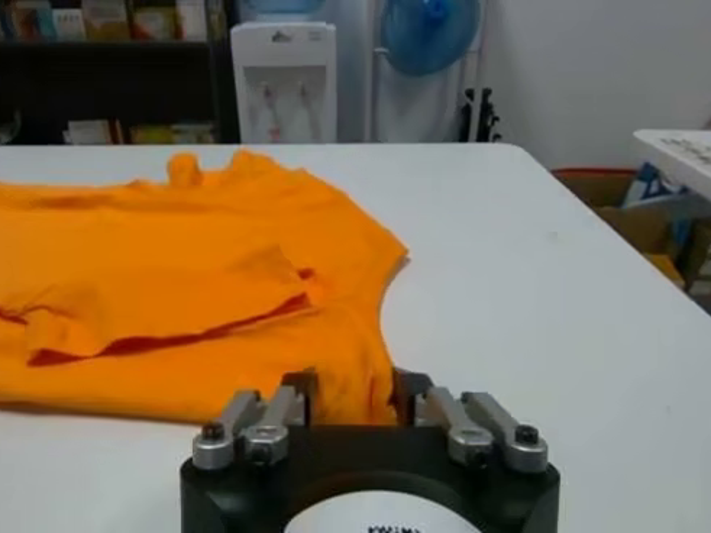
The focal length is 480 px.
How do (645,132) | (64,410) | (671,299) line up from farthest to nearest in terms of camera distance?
(645,132) → (671,299) → (64,410)

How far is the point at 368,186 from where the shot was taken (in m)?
0.477

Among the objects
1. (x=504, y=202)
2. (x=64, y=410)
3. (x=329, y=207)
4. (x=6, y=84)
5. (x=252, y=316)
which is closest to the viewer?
(x=64, y=410)

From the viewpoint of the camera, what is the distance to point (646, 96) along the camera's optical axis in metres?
1.794

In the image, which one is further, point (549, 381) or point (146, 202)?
point (146, 202)

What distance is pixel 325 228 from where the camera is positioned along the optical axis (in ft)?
1.242

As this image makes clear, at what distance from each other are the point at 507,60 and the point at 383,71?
444mm

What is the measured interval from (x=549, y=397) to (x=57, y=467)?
0.222 m

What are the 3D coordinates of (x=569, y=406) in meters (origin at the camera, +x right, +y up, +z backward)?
(0.101, -0.066, -0.228)

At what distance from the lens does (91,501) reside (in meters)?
0.177

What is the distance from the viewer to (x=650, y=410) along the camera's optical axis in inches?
8.91

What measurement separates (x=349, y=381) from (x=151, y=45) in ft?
4.965

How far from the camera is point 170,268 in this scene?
32.3cm

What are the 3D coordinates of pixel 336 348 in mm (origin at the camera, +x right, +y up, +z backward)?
(-10, -43, -247)

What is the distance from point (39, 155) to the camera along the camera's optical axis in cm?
56.3

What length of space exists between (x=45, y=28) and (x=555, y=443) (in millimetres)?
1933

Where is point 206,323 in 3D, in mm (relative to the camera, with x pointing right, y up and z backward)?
(-86, -33, -268)

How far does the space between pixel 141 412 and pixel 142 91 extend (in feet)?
5.802

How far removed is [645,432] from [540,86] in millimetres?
1799

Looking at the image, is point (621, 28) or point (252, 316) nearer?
point (252, 316)

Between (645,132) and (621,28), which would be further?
(621,28)

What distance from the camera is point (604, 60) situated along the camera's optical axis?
1.728m

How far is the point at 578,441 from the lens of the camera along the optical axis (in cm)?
21.0
